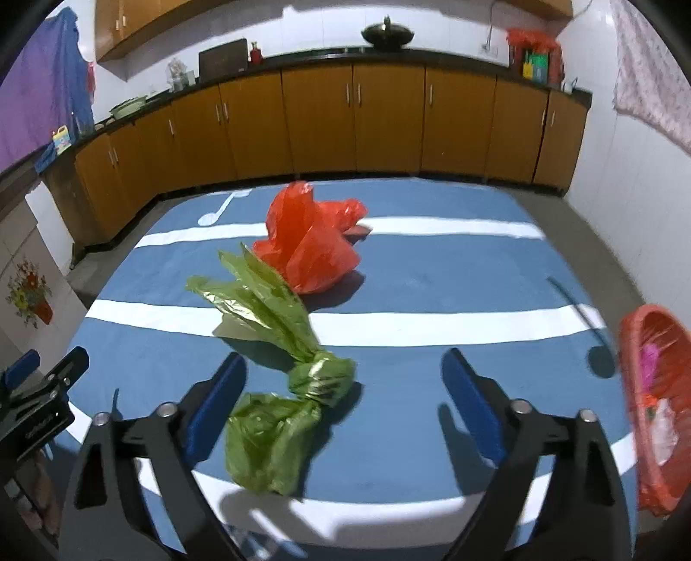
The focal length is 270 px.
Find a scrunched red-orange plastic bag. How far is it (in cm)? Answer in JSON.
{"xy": [311, 246], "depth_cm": 17.0}
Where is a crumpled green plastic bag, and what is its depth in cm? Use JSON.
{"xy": [322, 377], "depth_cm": 12.8}
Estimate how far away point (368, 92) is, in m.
1.135
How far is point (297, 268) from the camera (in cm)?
17.4
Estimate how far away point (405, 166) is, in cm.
143.3
